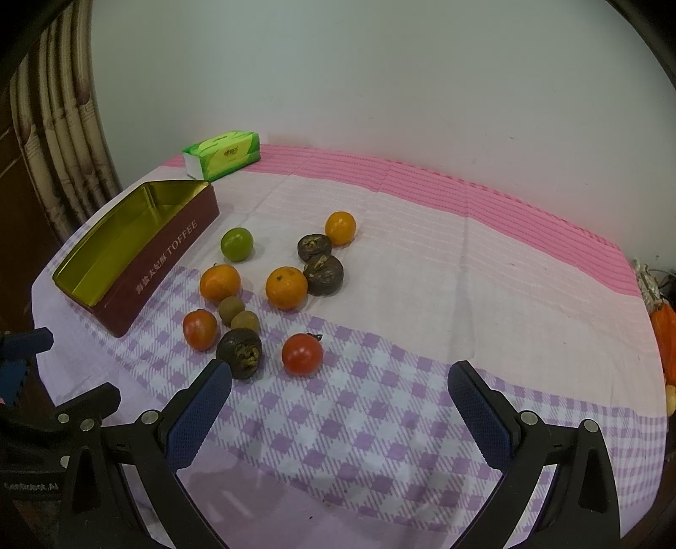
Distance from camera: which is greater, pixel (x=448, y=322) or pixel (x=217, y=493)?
Between pixel (x=448, y=322) and pixel (x=217, y=493), the one lying at greater depth is pixel (x=448, y=322).
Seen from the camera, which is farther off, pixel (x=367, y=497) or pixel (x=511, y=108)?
Given pixel (x=367, y=497) and pixel (x=511, y=108), the farther one from the lens is pixel (x=511, y=108).
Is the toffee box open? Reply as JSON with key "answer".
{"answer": "yes"}
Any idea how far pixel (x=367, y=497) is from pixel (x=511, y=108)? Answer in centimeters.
The 3D distance between pixel (x=367, y=497) and pixel (x=511, y=108) comes to 57.4 centimetres.
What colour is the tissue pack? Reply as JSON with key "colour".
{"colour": "green"}
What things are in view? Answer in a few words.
Assorted fruits, a toffee box, a tissue pack, a tablecloth, a curtain and gripper jaws
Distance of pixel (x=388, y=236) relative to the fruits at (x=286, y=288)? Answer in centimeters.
From the fruits at (x=286, y=288) to pixel (x=388, y=236) it is 15.5 centimetres.
